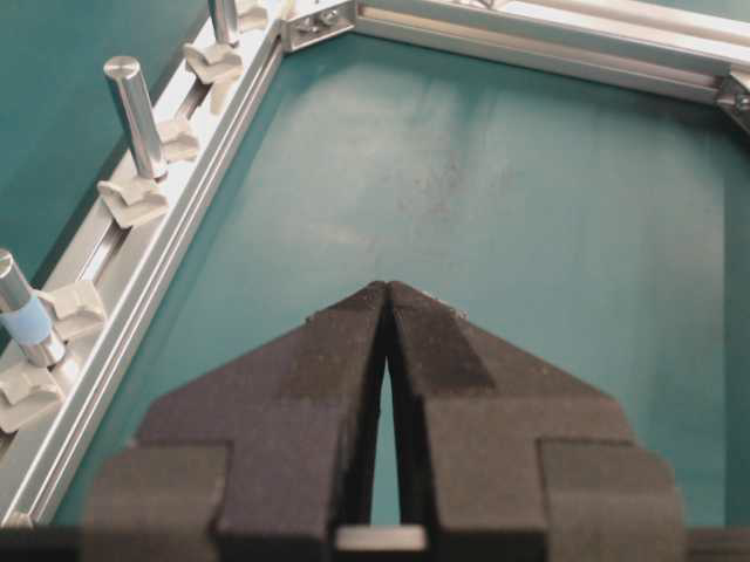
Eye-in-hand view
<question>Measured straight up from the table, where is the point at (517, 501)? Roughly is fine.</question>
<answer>19 cm</answer>
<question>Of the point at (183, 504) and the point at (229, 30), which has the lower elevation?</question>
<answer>the point at (229, 30)</answer>
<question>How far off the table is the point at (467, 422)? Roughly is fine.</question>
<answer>19 cm</answer>
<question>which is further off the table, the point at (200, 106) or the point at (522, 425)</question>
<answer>the point at (522, 425)</answer>
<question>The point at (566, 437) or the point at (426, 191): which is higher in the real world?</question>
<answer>the point at (566, 437)</answer>
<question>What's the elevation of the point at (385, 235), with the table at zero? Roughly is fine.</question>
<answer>0 cm</answer>
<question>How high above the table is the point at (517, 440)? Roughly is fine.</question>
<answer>19 cm</answer>
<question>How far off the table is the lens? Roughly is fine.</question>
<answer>25 cm</answer>
